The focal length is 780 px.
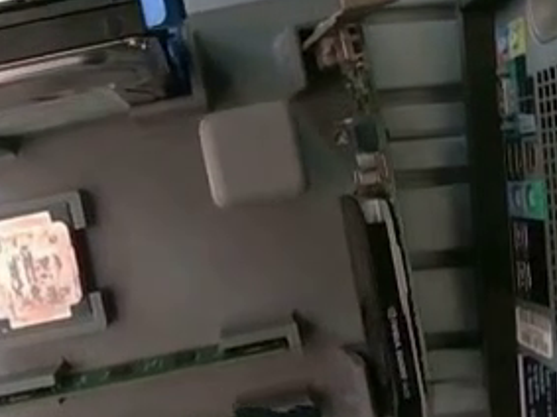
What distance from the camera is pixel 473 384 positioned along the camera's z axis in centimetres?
38.2

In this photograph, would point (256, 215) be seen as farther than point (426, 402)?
Yes

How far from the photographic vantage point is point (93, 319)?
13.75 inches

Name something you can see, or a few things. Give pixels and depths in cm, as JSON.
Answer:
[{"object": "ram", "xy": [144, 362], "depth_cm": 35.4}]

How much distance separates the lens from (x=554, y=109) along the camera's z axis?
12.14 inches

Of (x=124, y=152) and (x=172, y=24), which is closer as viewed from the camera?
(x=172, y=24)

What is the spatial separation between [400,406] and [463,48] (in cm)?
16.6

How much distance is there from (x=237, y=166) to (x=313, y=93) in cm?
14.3

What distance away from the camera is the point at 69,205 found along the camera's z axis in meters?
0.347

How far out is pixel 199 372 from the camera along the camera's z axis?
0.362m

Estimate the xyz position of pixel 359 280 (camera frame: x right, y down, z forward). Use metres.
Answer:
(0.033, 0.030, 0.330)

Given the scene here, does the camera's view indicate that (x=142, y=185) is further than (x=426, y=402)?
Yes

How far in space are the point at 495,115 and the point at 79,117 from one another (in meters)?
0.186

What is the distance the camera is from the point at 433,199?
1.245ft

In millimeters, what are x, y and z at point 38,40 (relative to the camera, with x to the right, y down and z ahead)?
(-67, -47, 212)

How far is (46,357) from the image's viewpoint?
0.357 m

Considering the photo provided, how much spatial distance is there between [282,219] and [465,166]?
0.093 metres

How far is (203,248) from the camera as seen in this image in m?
0.362
